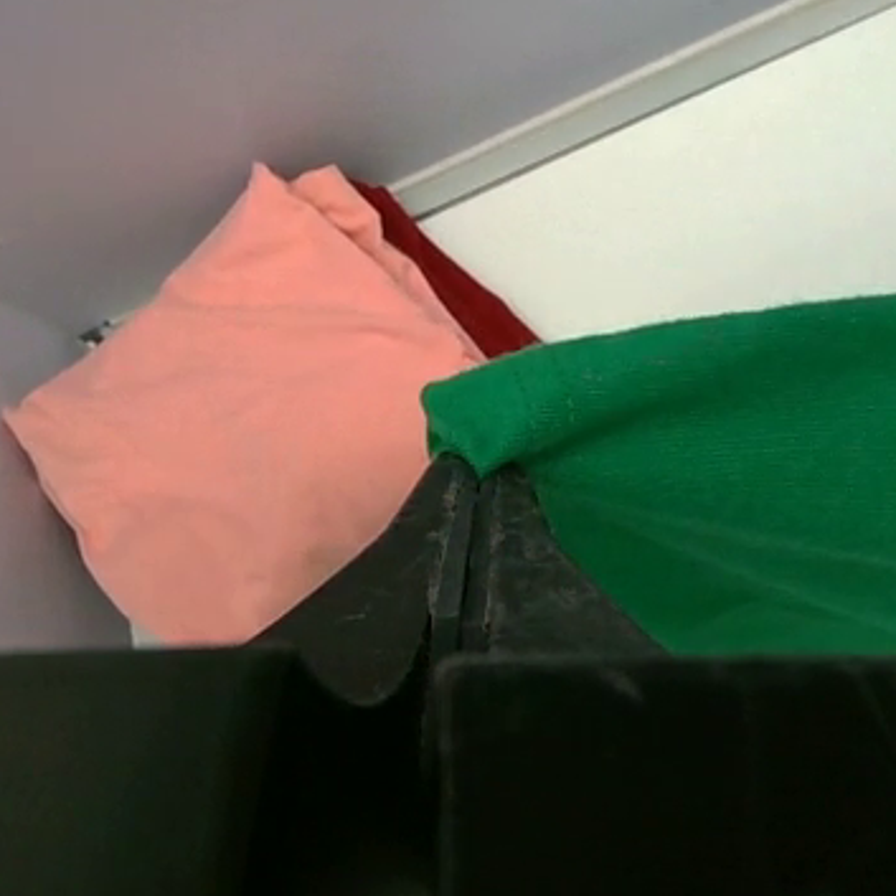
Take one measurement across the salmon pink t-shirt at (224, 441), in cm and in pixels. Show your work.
Actual size ≈ 26.1 cm
Edges: (92, 571), (428, 242)
Apparent size = √((428 − 92)² + (571 − 242)²) = 470 px
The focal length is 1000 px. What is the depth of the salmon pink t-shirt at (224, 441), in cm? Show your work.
Distance from the camera = focal length × actual size / apparent size = 1000 × 26.1 / 470 = 55.5 cm
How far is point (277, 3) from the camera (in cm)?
51.7
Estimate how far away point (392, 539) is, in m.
0.108
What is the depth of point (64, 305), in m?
0.670
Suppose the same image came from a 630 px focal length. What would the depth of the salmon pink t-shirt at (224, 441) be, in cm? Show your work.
Distance from the camera = focal length × actual size / apparent size = 630 × 26.1 / 470 = 35.0 cm
